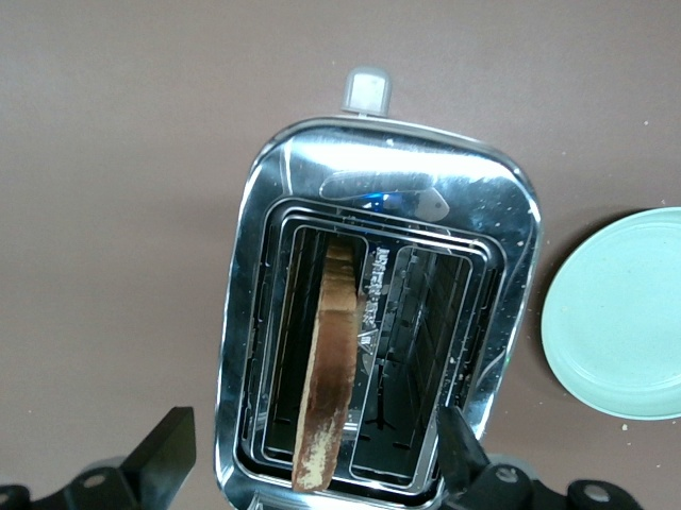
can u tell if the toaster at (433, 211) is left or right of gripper right
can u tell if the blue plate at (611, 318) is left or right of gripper right
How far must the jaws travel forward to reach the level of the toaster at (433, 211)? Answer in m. roughly 0.037 metres
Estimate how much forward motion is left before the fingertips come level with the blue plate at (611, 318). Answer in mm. roughly 216 millimetres
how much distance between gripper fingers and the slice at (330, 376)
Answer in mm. roughly 16 millimetres
